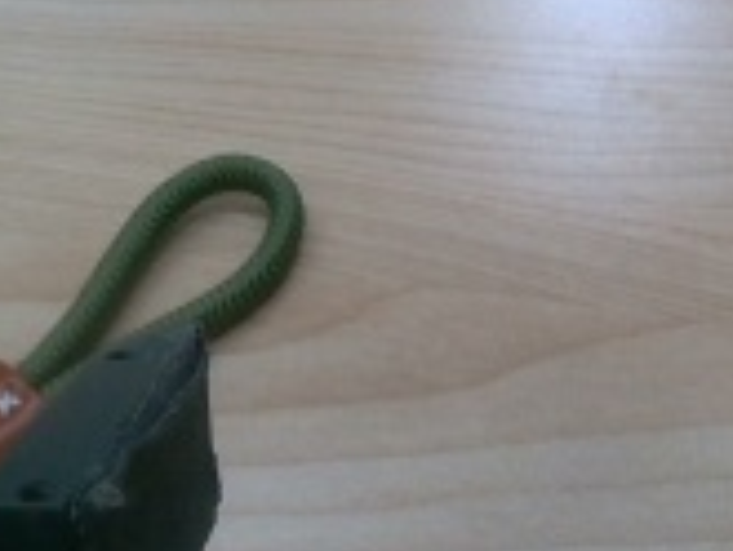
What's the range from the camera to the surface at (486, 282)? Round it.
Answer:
7 inches
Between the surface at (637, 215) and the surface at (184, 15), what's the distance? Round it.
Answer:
5 inches
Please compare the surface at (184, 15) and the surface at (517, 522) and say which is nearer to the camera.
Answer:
The surface at (517, 522)
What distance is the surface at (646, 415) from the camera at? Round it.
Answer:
7 inches
